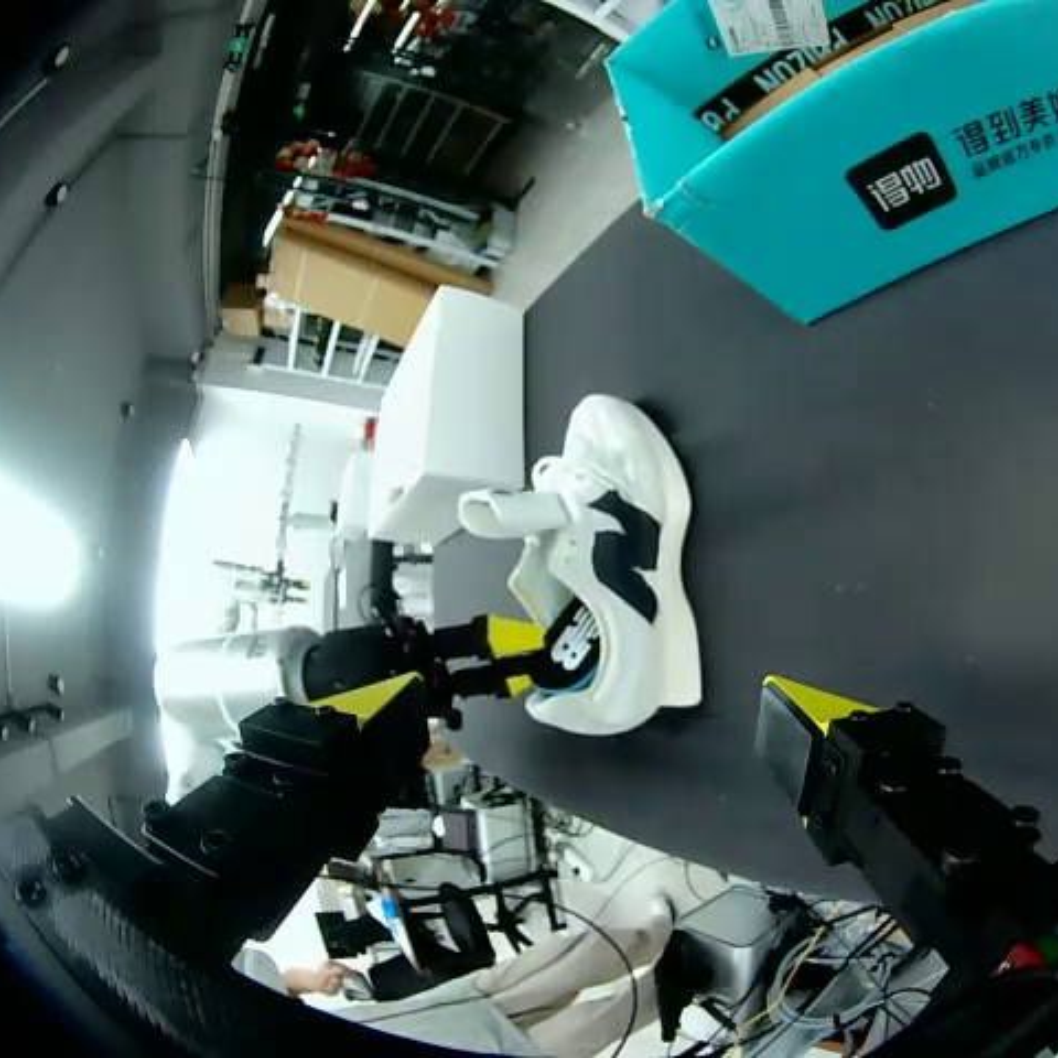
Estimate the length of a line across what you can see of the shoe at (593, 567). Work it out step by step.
Actual size ~ 14.0 cm
Edges: (515, 595), (684, 537)
Size in pixels = sqrt((684 - 515)**2 + (595 - 537)**2) = 179 px
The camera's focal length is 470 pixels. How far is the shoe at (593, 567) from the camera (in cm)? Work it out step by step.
Distance from the camera = focal length * actual size / size in pixels = 470 * 14.0 / 179 = 36.8 cm
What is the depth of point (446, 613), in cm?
81.0
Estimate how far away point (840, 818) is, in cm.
6.1
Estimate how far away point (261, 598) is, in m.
1.482
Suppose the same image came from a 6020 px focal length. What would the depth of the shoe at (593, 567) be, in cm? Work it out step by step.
Distance from the camera = focal length * actual size / size in pixels = 6020 * 14.0 / 179 = 470.8 cm
